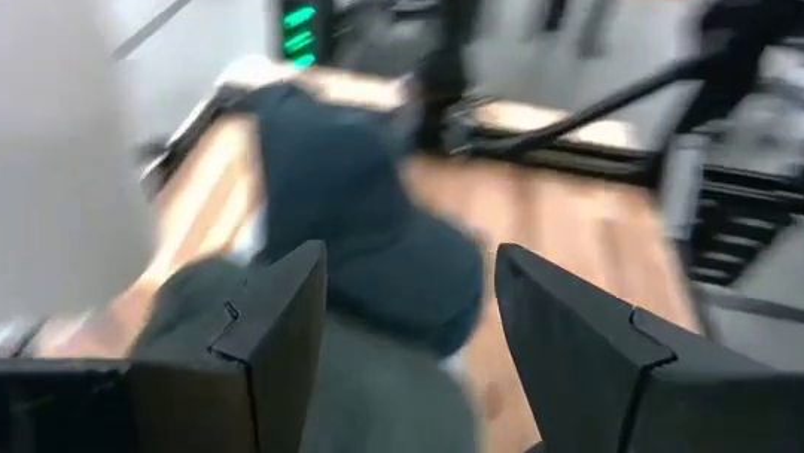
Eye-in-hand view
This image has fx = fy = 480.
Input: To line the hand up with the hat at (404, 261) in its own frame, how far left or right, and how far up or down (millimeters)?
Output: 15 mm right, 123 mm down
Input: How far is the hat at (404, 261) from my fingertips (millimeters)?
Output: 265 mm
